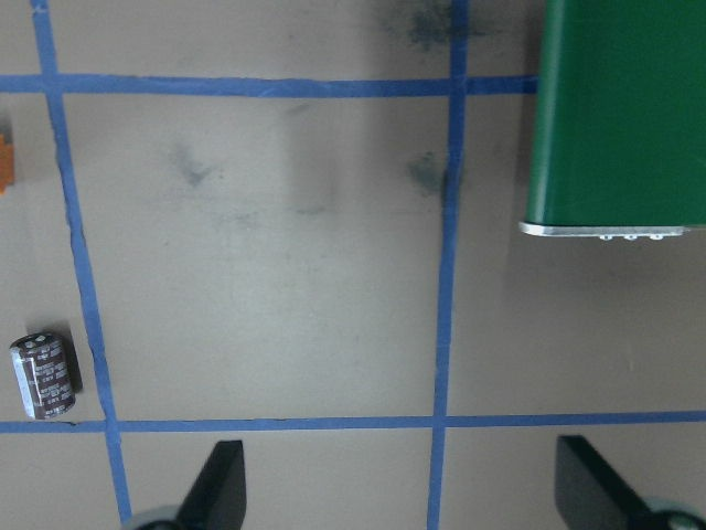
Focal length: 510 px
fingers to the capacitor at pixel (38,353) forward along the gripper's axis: 164 mm
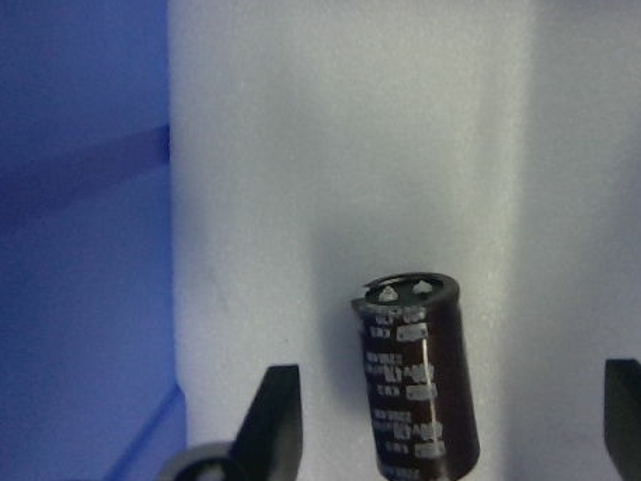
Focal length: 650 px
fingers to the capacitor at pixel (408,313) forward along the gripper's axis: 25 mm
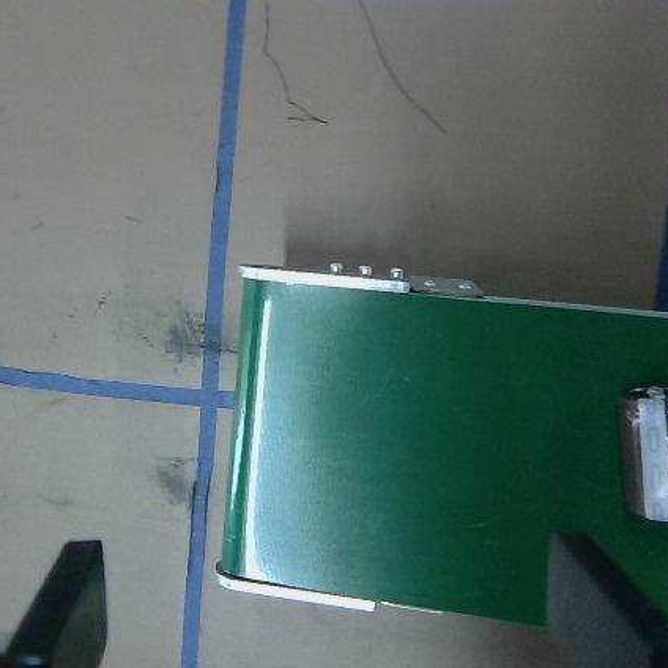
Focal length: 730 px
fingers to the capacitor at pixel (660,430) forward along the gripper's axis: 154 mm
